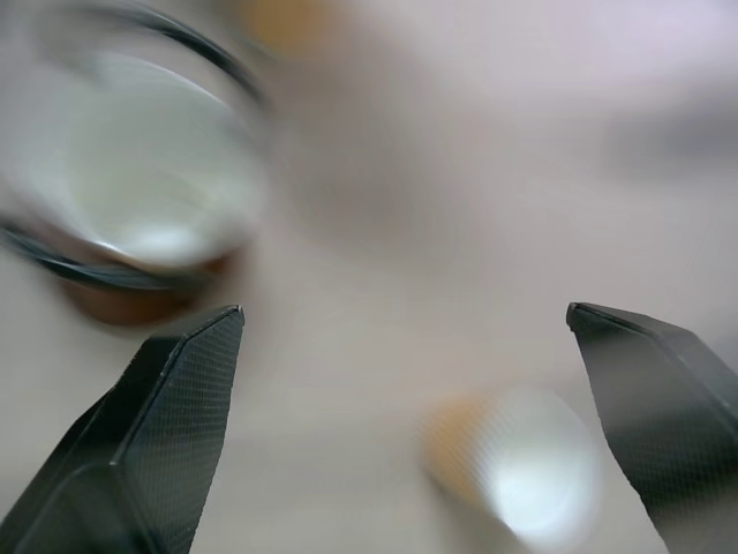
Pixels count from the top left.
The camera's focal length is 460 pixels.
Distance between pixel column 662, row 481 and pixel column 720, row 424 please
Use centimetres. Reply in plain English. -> 1.7 centimeters or so.
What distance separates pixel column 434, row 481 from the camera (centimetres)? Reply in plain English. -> Roughly 29.5 centimeters from the viewpoint.
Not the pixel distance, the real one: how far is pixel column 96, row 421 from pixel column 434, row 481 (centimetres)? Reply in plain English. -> My estimate is 27.3 centimeters.
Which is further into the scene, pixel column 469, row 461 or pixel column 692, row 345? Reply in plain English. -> Pixel column 469, row 461 sits farther back.
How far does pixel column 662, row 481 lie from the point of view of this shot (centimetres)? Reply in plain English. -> The camera is 7.3 centimeters from pixel column 662, row 481.
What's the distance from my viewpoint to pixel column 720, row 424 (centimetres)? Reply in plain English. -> Maybe 6.2 centimeters.
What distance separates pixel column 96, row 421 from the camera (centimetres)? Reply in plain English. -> I'd say 6.0 centimeters.
